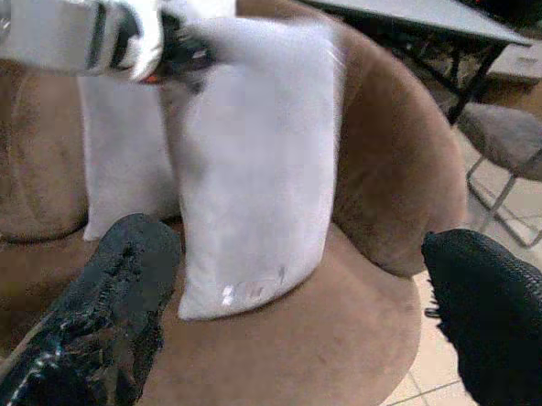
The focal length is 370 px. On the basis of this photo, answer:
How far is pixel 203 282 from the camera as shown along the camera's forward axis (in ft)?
1.76

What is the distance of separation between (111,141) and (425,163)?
1.721 feet

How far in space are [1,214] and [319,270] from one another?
1.713ft

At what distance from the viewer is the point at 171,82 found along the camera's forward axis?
1.411 feet

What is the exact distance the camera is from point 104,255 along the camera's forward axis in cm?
7.6

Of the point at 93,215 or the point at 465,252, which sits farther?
the point at 93,215

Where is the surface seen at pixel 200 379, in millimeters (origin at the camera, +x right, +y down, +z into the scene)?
(-93, 233, 489)

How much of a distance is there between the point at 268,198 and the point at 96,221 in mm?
297

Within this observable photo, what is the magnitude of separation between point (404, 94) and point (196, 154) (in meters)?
0.43

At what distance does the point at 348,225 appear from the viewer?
775 mm

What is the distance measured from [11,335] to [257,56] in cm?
48.5

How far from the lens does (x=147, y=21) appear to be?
32.4 cm

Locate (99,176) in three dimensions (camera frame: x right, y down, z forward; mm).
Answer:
(-271, -41, 592)

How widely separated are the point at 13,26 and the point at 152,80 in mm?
166

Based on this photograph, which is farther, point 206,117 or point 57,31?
point 206,117

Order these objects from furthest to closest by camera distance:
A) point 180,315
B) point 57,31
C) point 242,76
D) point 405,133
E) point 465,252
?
1. point 405,133
2. point 180,315
3. point 242,76
4. point 57,31
5. point 465,252

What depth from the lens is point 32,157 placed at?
54.7cm

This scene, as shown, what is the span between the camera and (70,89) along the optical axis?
548 millimetres

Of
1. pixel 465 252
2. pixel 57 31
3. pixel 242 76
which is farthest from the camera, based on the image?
pixel 242 76

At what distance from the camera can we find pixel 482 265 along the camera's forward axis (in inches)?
3.11

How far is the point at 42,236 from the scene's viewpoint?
59.6 centimetres

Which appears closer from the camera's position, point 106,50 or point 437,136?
point 106,50

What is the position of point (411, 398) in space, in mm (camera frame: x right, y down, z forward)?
(362, 504, 955)
